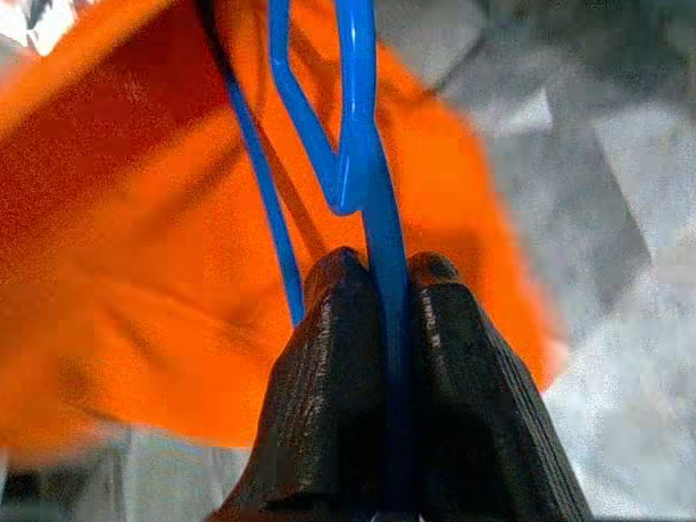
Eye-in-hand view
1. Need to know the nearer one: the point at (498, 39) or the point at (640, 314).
The point at (640, 314) is nearer.
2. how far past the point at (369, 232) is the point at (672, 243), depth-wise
The gap is 60.3 centimeters.
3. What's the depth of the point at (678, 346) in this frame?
Roughly 63.6 centimeters.
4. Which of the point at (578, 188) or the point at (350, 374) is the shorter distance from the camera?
The point at (350, 374) is closer to the camera.
